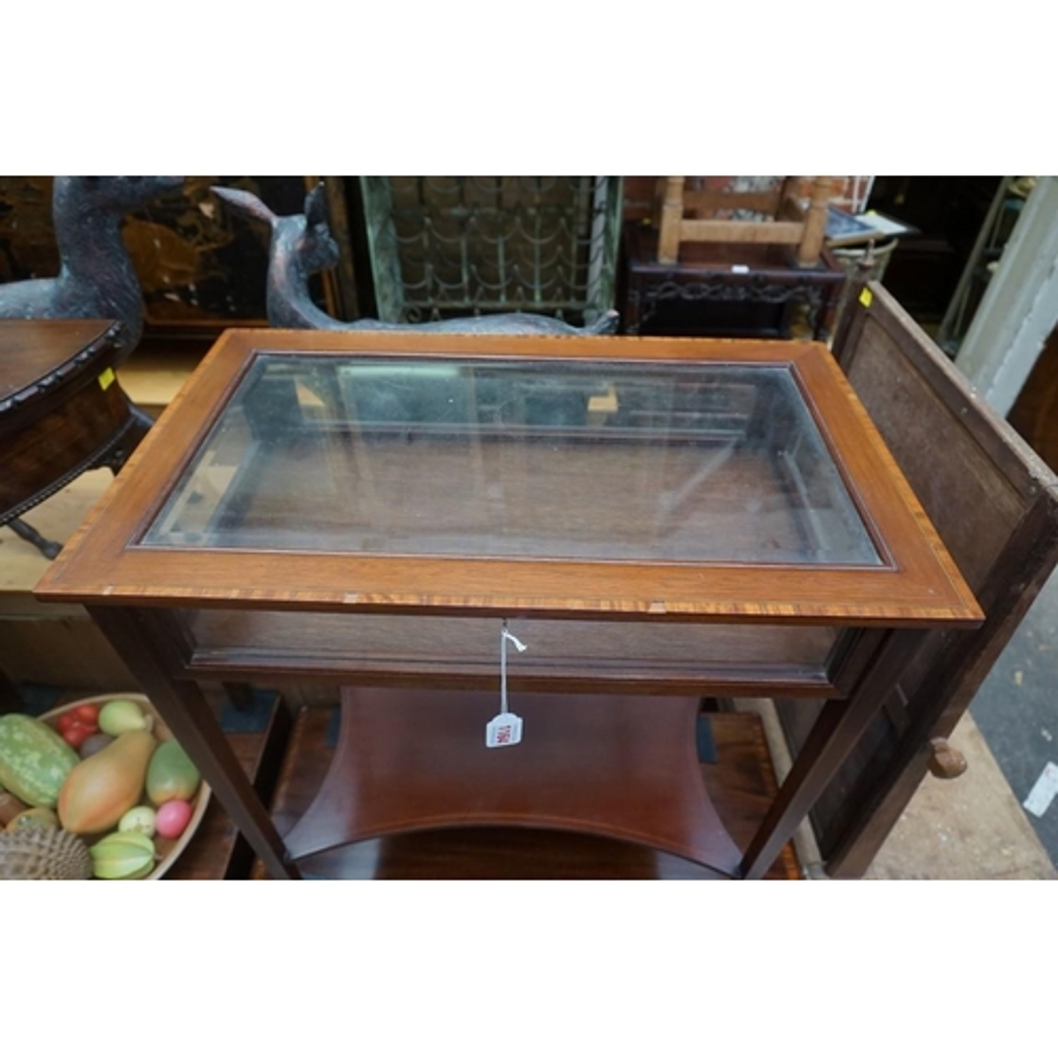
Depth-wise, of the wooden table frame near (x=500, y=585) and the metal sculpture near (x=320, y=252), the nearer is the wooden table frame.
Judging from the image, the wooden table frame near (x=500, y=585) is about 56.2 cm long.
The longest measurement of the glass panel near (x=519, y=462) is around 48.9 cm.
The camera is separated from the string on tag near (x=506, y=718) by 60.1 cm.
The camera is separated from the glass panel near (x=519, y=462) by 70.2 cm.
